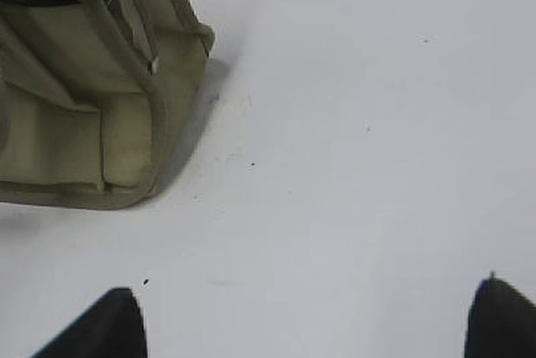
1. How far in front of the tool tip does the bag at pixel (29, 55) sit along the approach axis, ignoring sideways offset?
Roughly 27.6 cm
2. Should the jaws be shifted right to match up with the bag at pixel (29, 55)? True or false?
False
